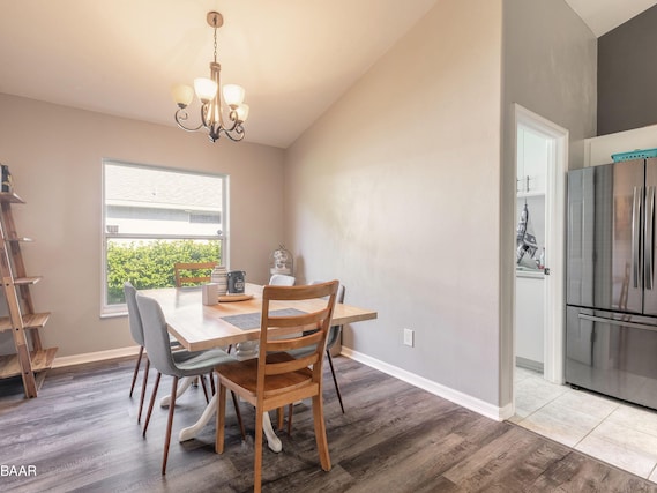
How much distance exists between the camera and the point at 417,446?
1996mm

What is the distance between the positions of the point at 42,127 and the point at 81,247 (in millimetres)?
1148

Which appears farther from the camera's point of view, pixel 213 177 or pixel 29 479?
pixel 213 177

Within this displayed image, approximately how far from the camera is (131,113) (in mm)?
3332

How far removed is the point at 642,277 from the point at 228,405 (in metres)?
3.13

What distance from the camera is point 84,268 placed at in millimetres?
3180

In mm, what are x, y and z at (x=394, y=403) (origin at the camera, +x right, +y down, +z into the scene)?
(484, 1169, 2514)

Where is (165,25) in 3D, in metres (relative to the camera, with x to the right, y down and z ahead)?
(-1.22, -1.65, 2.45)

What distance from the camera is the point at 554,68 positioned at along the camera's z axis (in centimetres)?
279

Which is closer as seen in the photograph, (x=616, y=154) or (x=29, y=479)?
(x=29, y=479)

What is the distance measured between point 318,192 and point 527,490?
10.3 ft

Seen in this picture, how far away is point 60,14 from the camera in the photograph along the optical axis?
7.34ft

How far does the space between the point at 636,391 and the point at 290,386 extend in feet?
8.60

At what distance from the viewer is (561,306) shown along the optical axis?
9.60 feet

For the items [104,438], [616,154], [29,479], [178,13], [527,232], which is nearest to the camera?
[29,479]

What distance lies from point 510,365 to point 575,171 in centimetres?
169

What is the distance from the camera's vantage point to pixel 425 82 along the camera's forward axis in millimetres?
2753

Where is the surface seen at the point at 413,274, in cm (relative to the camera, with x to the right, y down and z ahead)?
(72, 24, 287)

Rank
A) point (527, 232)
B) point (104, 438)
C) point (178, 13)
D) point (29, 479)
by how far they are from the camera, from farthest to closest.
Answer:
point (527, 232) → point (178, 13) → point (104, 438) → point (29, 479)

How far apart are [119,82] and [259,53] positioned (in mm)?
1286

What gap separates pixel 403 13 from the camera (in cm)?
272

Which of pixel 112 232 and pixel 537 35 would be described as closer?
pixel 537 35

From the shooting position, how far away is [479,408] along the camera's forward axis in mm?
2394
